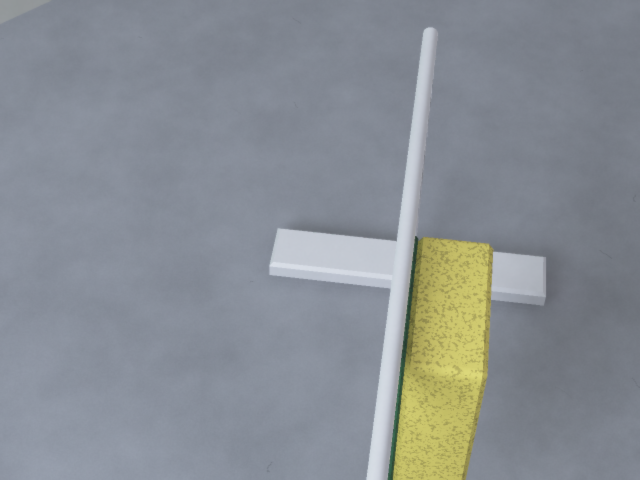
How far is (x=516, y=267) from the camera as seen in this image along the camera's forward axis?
63.4cm

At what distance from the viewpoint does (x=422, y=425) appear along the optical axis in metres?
0.427

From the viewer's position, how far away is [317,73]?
2.504 feet

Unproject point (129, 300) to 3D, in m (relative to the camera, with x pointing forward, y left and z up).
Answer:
(0.633, 0.111, -0.035)

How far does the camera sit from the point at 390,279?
0.630 m

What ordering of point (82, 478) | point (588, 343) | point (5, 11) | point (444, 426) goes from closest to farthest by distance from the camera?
point (444, 426) → point (82, 478) → point (588, 343) → point (5, 11)

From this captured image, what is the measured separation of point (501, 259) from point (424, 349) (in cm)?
24.5

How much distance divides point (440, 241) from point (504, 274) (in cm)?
20.1

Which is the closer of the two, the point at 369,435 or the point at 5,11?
the point at 369,435

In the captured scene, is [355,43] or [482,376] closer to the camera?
[482,376]

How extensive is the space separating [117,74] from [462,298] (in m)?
0.418

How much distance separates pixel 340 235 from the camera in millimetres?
650

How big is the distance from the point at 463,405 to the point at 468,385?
1.4 centimetres

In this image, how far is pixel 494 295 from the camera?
0.627 m

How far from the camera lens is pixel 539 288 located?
2.046ft

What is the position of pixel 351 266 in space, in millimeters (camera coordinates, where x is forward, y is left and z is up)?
(634, -18, -15)

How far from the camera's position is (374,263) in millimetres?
635
